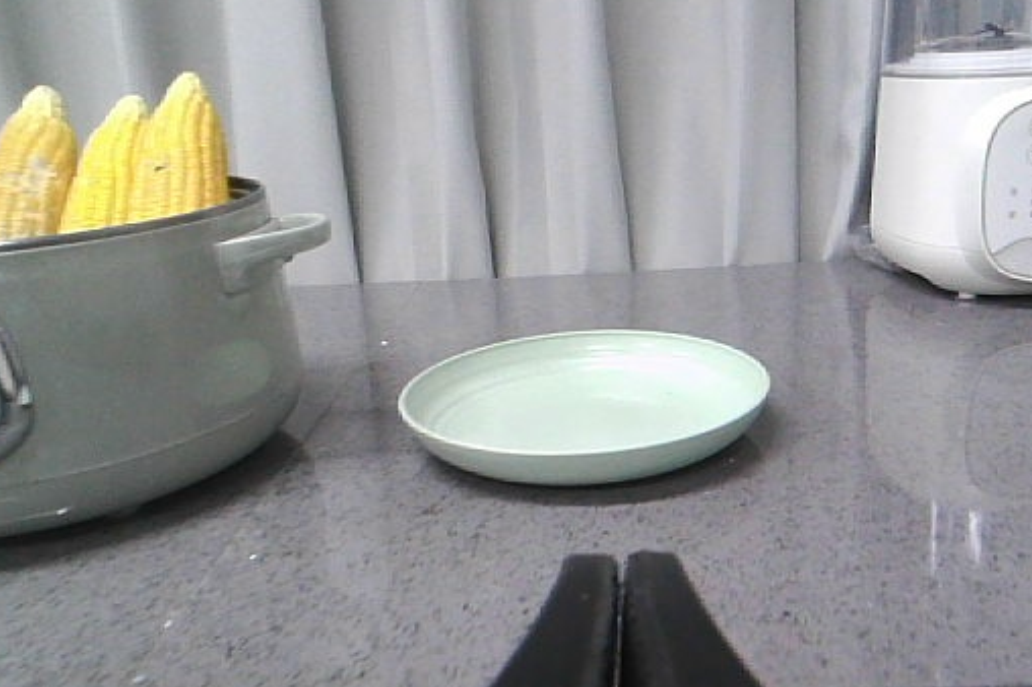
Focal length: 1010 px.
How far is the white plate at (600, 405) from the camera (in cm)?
51.9
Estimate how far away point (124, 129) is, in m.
0.572
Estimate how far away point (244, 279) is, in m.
0.472
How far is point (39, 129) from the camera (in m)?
0.567
